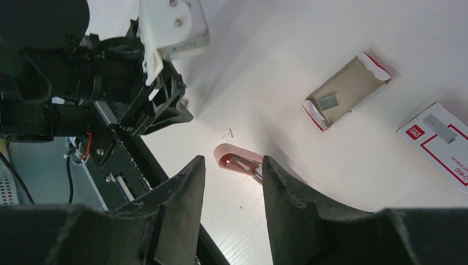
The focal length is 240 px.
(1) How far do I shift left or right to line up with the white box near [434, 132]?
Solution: Right 16.4 cm.
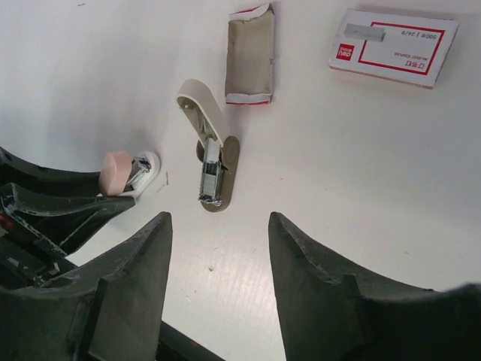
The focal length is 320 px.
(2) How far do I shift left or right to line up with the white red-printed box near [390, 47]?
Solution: Right 10.9 cm.
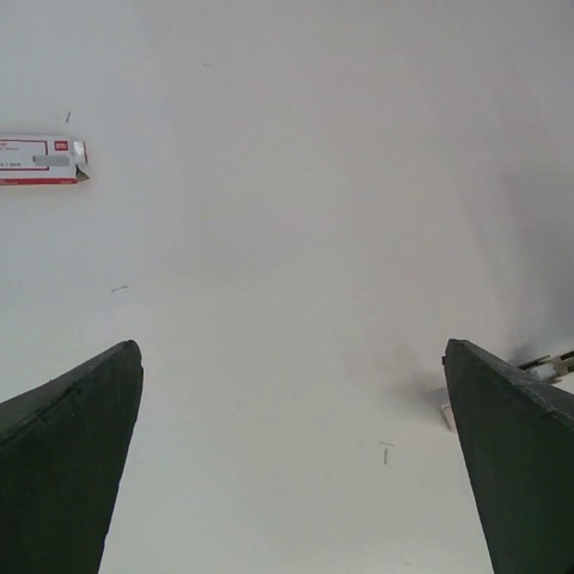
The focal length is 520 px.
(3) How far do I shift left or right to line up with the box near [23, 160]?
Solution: Left 21.0 cm.
